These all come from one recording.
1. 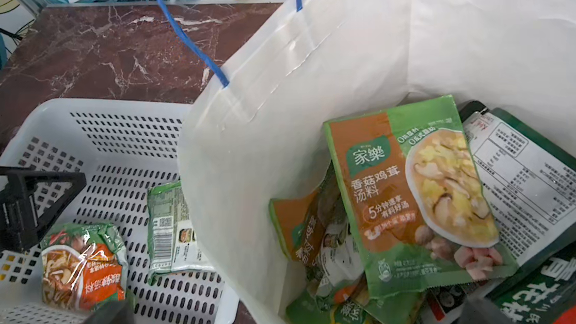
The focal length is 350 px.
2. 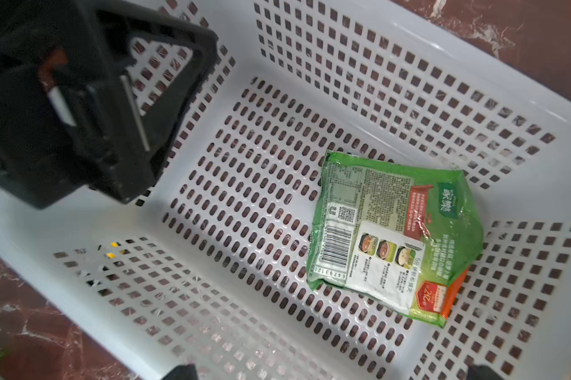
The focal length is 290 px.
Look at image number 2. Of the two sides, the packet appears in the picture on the right.
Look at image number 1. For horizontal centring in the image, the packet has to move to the left.
